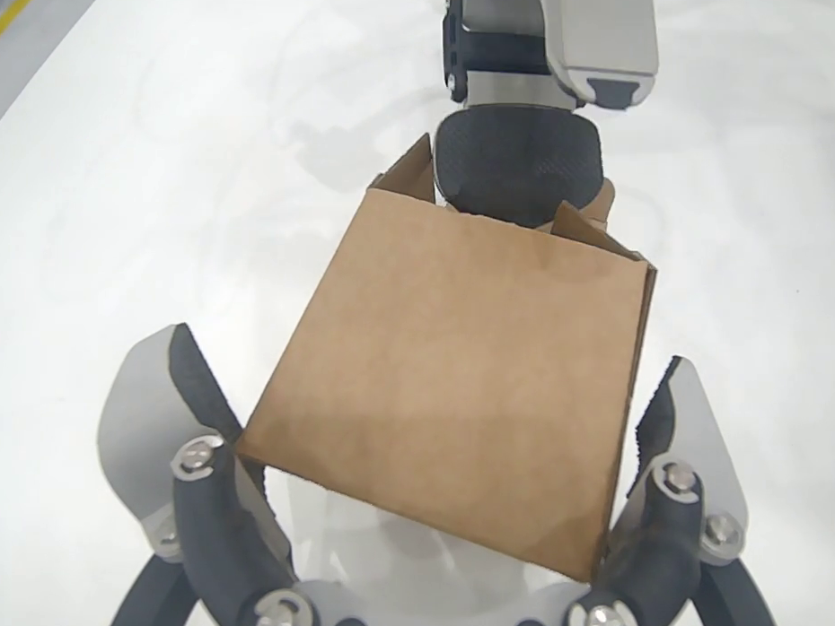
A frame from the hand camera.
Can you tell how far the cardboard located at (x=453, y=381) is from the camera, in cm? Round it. 10 cm
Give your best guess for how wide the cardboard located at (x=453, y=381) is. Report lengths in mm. 83 mm
